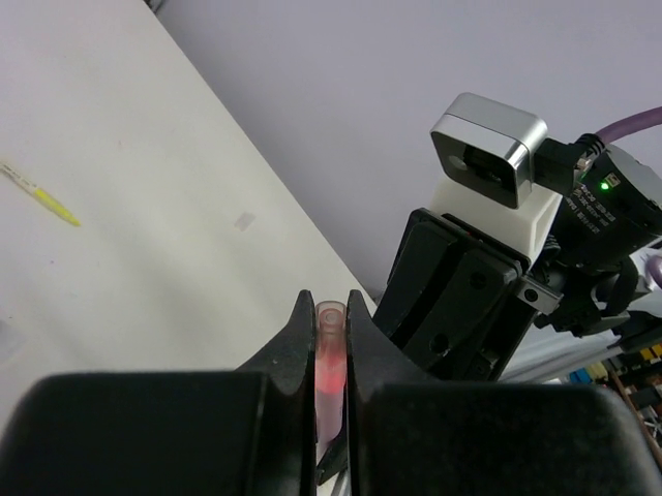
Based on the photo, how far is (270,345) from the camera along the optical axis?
9.6 centimetres

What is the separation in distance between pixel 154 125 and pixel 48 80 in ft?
0.418

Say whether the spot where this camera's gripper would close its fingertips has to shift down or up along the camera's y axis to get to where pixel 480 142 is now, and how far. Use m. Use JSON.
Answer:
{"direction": "up", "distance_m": 0.061}

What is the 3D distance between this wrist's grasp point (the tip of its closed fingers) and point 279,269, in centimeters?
45.7

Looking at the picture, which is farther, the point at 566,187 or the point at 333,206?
the point at 333,206

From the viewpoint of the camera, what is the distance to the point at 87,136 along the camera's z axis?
44.7cm

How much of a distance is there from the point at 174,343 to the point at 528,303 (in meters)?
0.329

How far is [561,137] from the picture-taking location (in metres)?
0.658

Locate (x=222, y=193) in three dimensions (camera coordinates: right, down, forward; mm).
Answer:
(-165, -81, 588)

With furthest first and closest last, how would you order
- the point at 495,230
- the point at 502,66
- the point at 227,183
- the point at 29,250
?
the point at 502,66, the point at 227,183, the point at 29,250, the point at 495,230

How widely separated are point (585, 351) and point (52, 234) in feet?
1.878

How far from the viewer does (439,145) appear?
0.177 m

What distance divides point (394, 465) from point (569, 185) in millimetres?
164

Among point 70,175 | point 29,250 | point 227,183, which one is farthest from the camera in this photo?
point 227,183

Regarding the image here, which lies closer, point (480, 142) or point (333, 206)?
point (480, 142)

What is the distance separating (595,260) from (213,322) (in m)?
0.365

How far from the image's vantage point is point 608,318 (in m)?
0.271

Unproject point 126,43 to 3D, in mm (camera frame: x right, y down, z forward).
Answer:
(-319, -313, 609)

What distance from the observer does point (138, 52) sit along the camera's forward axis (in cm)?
61.9

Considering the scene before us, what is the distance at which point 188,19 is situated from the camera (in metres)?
0.778

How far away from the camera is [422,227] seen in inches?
7.55

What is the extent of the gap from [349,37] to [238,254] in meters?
0.438

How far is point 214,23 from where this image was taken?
765 mm

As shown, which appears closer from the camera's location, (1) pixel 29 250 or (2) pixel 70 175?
(1) pixel 29 250

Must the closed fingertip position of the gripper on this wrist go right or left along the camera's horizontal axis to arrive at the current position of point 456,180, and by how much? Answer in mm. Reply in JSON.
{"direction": "right", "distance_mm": 59}

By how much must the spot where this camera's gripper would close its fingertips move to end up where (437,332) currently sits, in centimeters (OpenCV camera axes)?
(4.7, 1.9, 3.4)

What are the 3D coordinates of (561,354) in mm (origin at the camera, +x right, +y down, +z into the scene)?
(264, 124, 474)
